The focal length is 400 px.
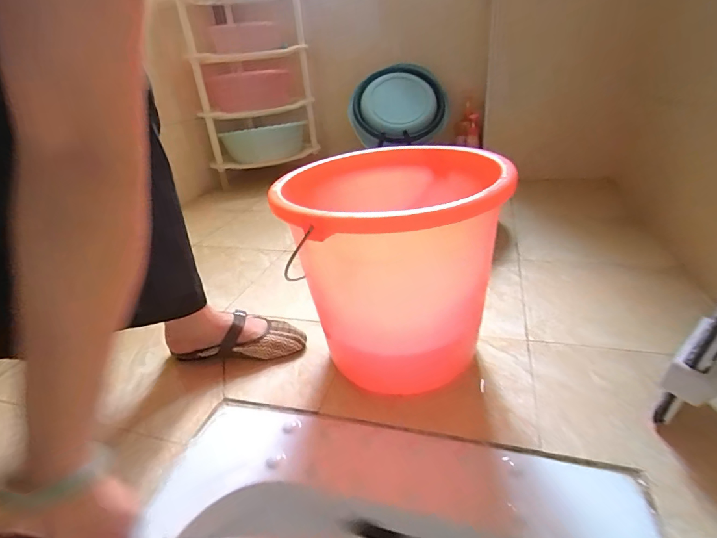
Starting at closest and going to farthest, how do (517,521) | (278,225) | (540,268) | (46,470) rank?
(46,470)
(517,521)
(540,268)
(278,225)

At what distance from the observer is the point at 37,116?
0.234 meters

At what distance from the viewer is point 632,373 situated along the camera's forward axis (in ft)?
1.925

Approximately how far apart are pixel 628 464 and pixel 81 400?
1.842 feet

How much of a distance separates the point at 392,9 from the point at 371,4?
0.101 m

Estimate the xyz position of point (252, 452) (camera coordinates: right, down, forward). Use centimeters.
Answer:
(-14.4, 25.0, 54.2)

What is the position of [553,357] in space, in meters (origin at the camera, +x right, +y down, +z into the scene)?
(0.309, 0.140, 0.628)

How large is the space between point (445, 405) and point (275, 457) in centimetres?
24.4

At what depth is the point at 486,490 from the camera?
0.464 metres

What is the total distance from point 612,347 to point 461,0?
4.758 ft

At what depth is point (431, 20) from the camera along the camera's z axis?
1629 mm

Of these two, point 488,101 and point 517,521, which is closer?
point 517,521

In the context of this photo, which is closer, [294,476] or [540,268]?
[294,476]

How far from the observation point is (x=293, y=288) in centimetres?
92.1

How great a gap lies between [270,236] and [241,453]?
2.567 ft

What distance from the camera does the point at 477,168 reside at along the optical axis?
57.7cm

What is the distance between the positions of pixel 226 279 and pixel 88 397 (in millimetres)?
739

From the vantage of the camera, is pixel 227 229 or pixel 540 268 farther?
pixel 227 229

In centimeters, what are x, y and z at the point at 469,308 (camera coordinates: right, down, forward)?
(14.5, 5.2, 52.1)

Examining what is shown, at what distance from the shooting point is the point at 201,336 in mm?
663

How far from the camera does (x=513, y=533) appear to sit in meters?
0.424

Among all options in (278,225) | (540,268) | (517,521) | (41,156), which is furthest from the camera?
(278,225)

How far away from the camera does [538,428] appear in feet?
1.713
